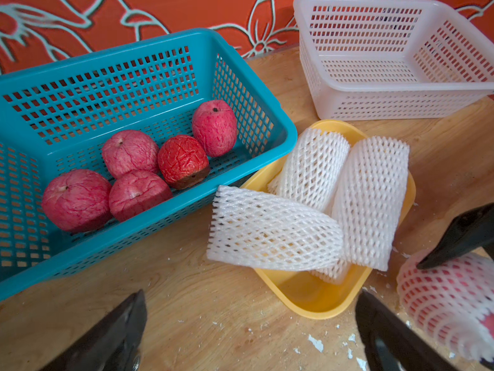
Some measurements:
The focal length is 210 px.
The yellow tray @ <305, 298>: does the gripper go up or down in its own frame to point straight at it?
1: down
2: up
1
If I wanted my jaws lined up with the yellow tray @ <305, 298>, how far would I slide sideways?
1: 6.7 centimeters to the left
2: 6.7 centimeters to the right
2
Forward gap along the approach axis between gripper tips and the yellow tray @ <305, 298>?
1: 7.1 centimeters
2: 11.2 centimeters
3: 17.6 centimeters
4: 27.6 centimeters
2
